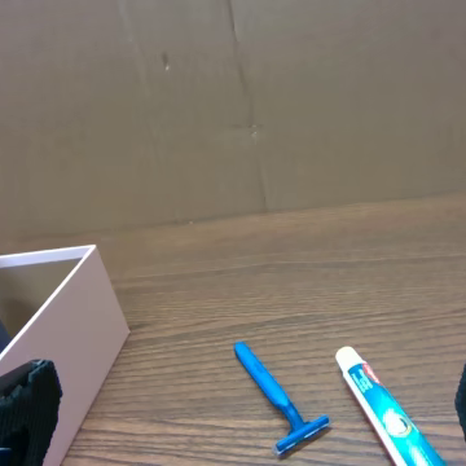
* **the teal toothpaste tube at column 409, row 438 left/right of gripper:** Right
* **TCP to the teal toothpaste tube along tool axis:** 108 mm
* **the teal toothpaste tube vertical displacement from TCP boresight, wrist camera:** 149 mm down
